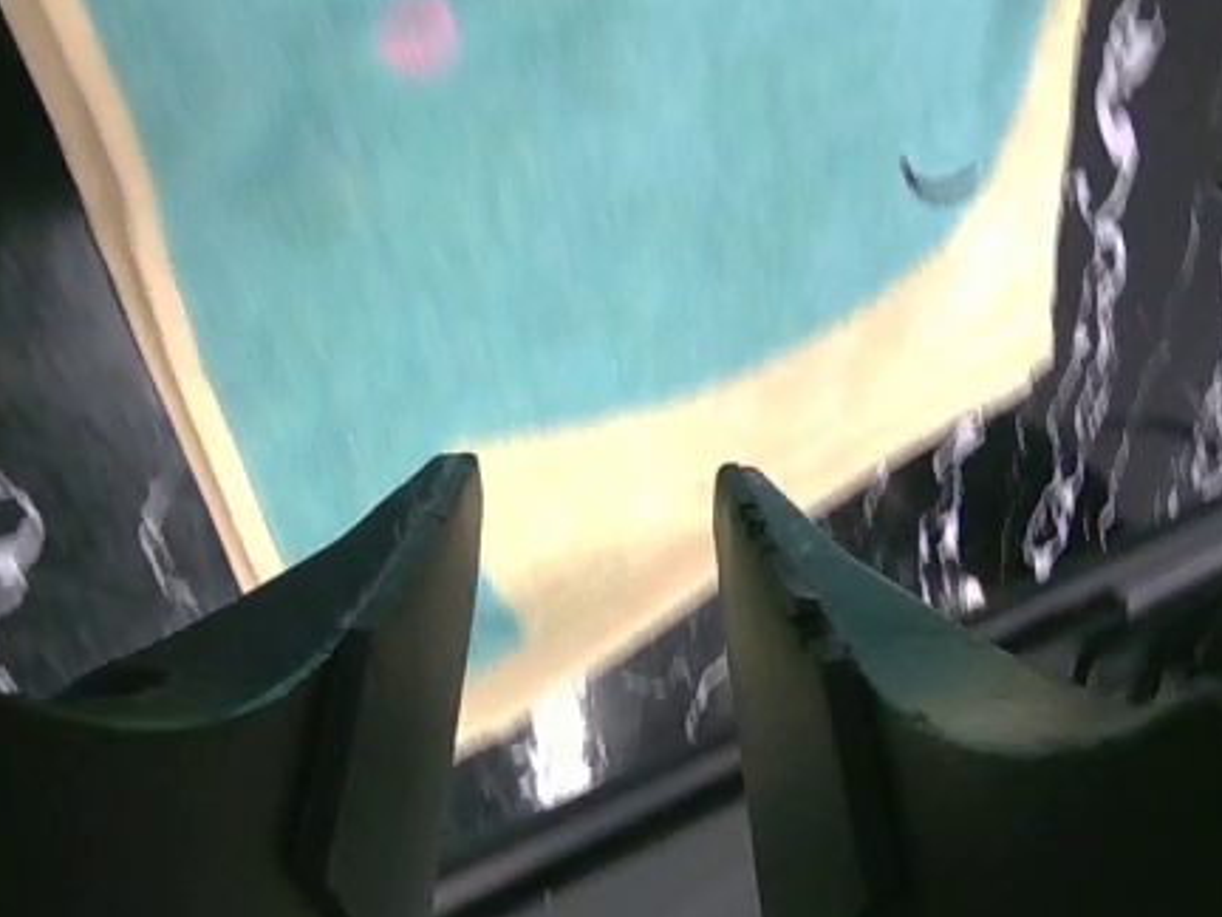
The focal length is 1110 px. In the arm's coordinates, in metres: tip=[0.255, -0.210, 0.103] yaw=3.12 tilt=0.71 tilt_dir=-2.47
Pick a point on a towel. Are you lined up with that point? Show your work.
Towel: at (553, 52)
Going straight down, the gripper lands at: (358, 288)
Offset right in the image: about 0.043 m
Offset up in the image: about 0.041 m
Image right, in the arm's axes = (cos(yaw), sin(yaw)) = (cos(3.12), sin(3.12)) = (-1.000, 0.022)
Image up, in the arm's axes = (-sin(yaw), cos(yaw)) = (-0.022, -1.000)
Move = offset right * image right + offset up * image up = 0.043 * (-1.000, 0.022) + 0.041 * (-0.022, -1.000) = (-0.044, -0.040) m
Goal = tip + move = (0.255, -0.210) + (-0.044, -0.040) = (0.211, -0.250) m
Distance to move = sqrt((-0.044)^2 + (-0.040)^2) = 0.059 m
Lined up (within 0.02 m)? 0.059 >= 0.02, so no
